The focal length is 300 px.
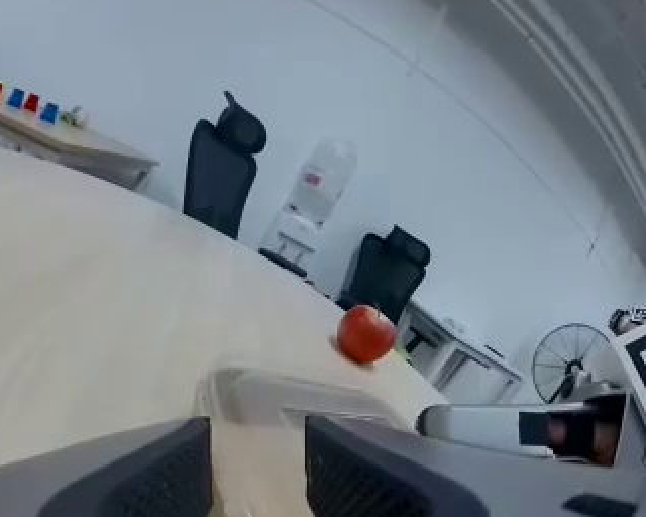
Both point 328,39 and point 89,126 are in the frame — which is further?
point 328,39

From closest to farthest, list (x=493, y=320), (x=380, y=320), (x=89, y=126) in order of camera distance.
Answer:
(x=380, y=320)
(x=89, y=126)
(x=493, y=320)

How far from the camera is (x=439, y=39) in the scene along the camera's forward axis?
1940 millimetres

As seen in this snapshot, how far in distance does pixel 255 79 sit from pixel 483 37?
1.788 m

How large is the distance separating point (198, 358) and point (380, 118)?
6.759ft

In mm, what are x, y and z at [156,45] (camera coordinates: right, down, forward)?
(-977, -1366, 1509)

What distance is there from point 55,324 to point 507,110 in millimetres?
2874

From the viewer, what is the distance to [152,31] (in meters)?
1.481

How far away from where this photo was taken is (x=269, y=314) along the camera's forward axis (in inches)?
16.35

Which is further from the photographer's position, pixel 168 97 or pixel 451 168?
pixel 451 168

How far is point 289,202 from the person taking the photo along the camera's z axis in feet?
6.106

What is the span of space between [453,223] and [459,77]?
1.058m

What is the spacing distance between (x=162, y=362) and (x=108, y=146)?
1.374 m

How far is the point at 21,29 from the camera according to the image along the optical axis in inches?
46.25

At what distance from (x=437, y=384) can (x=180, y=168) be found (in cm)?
250.5

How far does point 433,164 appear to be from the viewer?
6.948 ft

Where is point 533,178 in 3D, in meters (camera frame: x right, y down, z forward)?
(1.777, -0.658, 2.376)

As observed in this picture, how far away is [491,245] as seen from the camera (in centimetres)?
239.6

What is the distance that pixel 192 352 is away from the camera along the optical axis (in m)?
0.234

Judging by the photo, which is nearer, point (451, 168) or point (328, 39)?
point (328, 39)

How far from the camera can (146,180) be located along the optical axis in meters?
1.647

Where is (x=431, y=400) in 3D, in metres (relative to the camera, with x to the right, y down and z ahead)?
(0.174, 0.218, 0.451)

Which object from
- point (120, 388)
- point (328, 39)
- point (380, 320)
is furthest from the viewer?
point (328, 39)
